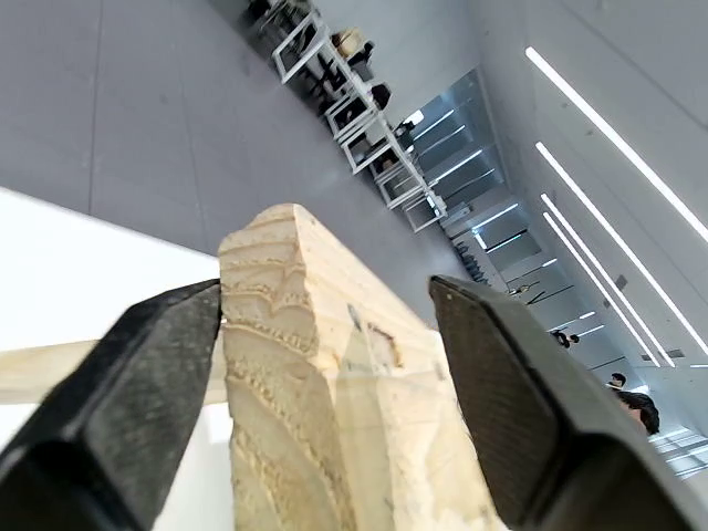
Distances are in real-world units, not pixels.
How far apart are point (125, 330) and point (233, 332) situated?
3.2 cm

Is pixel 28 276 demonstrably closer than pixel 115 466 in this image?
No

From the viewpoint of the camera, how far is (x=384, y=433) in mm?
79

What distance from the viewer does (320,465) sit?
0.236ft

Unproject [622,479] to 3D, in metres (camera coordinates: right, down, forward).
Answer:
(0.038, 0.028, 0.046)

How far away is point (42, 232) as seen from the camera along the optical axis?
308 mm

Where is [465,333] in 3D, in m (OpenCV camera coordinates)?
(0.028, 0.014, 0.078)

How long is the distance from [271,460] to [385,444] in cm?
2.6

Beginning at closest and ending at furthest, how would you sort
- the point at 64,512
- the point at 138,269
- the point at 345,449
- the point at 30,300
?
the point at 64,512 → the point at 345,449 → the point at 30,300 → the point at 138,269

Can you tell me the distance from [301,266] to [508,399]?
2.27 inches

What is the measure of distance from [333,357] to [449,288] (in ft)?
0.113

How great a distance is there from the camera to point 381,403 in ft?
0.279

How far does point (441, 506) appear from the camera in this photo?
0.096 metres

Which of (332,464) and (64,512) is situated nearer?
(64,512)

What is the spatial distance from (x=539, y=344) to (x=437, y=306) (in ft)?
0.118

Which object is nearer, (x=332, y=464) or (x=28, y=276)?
(x=332, y=464)

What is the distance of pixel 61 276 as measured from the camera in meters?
0.305

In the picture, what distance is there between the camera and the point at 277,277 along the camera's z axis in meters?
0.094

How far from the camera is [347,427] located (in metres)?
0.073

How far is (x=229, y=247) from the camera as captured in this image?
10.7 cm

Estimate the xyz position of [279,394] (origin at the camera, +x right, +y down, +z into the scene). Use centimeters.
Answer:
(-1.6, 2.9, 8.1)

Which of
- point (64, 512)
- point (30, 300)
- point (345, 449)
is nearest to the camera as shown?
point (64, 512)
